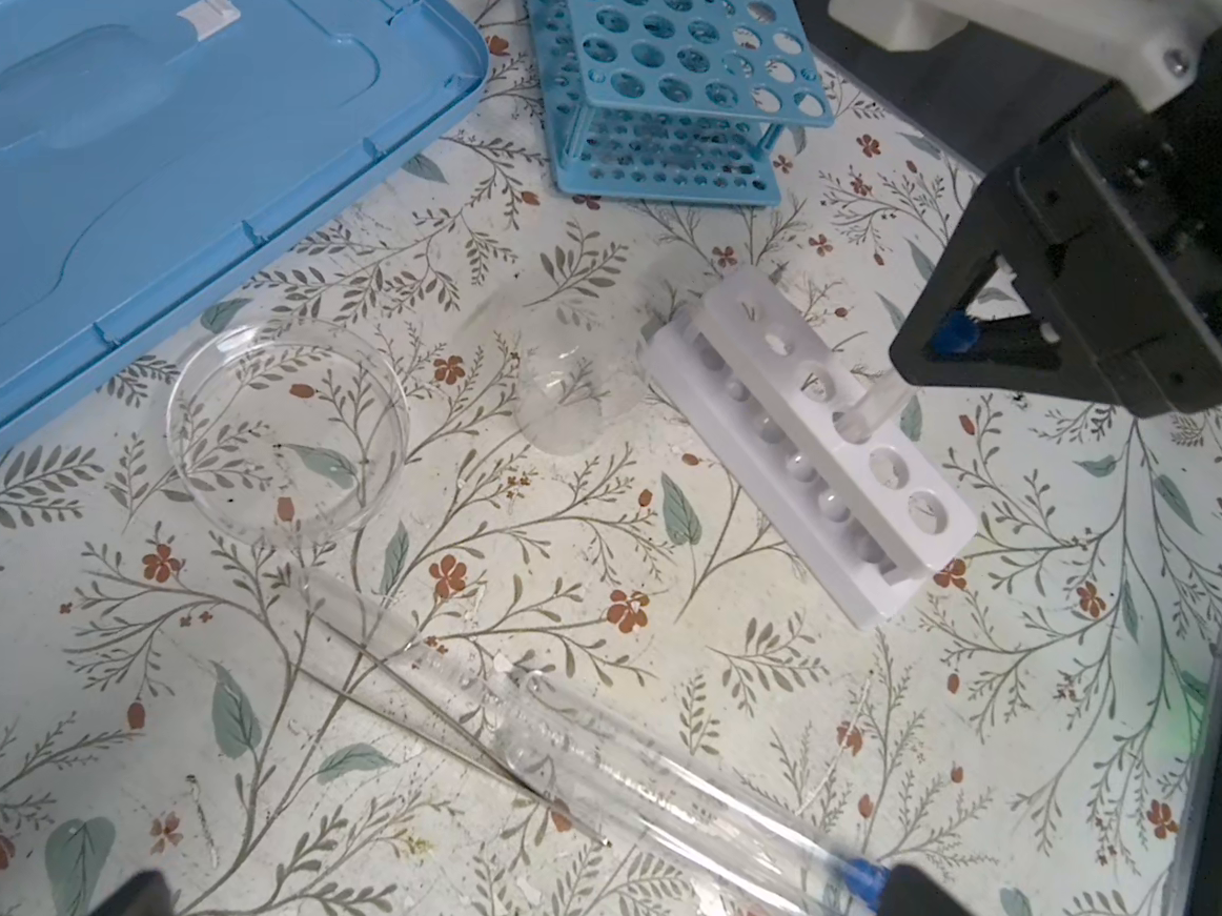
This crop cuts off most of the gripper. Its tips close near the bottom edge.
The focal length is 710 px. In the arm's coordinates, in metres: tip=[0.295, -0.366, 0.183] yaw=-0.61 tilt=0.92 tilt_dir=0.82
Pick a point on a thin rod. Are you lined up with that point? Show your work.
Thin rod: pixel (453, 750)
Going straight down, the gripper lands at: (427, 883)
Offset right in the image ≈ 0.006 m
Offset up in the image ≈ 0.040 m
Image right, in the arm's axes = (cos(yaw), sin(yaw)) = (cos(-0.61), sin(-0.61)) = (0.820, -0.573)
Image up, in the arm's axes = (-sin(yaw), cos(yaw)) = (0.573, 0.820)
Move = offset right · image right + offset up · image up = 0.006 · (0.820, -0.573) + 0.040 · (0.573, 0.820) = (0.028, 0.029) m
New position = tip + move = (0.295, -0.366) + (0.028, 0.029) = (0.323, -0.337) m
Length of the move = √(0.028² + 0.029²) = 0.040 m
Lined up (within 0.02 m)? 0.040 ≥ 0.02, so no
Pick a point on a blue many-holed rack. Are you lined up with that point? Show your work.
Blue many-holed rack: pixel (671, 39)
Going straight down, the gripper lands at: (427, 883)
Offset right in the image ≈ 0.096 m
Offset up in the image ≈ 0.341 m
Image right, in the arm's axes = (cos(yaw), sin(yaw)) = (cos(-0.61), sin(-0.61)) = (0.820, -0.573)
Image up, in the arm's axes = (-sin(yaw), cos(yaw)) = (0.573, 0.820)
Move = offset right · image right + offset up · image up = 0.096 · (0.820, -0.573) + 0.341 · (0.573, 0.820) = (0.274, 0.225) m
New position = tip + move = (0.295, -0.366) + (0.274, 0.225) = (0.569, -0.141) m
Length of the move = √(0.274² + 0.225²) = 0.355 m
Lined up (within 0.02 m)? 0.355 ≥ 0.02, so no
